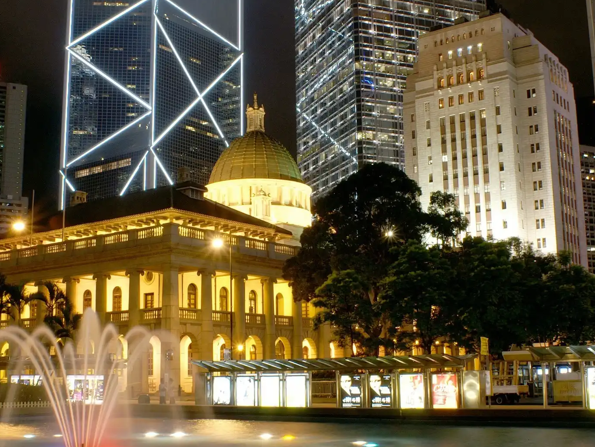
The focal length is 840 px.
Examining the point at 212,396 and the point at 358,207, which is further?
the point at 358,207

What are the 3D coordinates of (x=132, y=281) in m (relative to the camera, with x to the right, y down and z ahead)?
(-11.08, 3.90, 56.42)

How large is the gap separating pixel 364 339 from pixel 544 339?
1207 centimetres

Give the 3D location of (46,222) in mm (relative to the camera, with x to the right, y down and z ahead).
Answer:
(-22742, -76, 75963)

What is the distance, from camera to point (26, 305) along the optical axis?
67.0m

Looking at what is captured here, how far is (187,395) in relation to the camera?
56.0m

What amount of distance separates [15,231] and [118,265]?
18618 millimetres

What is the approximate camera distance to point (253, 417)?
3488cm

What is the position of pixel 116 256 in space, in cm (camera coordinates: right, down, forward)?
(-1230, 224, 5706)

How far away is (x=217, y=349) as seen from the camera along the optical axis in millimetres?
63576

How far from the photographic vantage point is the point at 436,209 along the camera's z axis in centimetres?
5353

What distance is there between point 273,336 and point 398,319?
58.2 ft

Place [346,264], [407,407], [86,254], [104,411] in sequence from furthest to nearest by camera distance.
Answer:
[86,254], [346,264], [104,411], [407,407]

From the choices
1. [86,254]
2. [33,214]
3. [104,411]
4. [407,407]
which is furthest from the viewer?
[33,214]

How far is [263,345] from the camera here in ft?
201

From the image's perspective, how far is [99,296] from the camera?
189 ft

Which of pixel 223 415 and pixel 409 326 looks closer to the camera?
pixel 223 415

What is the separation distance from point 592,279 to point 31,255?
131 feet

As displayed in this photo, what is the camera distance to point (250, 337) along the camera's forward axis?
6083cm

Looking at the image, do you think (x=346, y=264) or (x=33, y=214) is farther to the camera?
(x=33, y=214)

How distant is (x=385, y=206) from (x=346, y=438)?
27.3 m

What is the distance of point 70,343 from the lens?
53.7 m

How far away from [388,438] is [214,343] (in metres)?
40.1
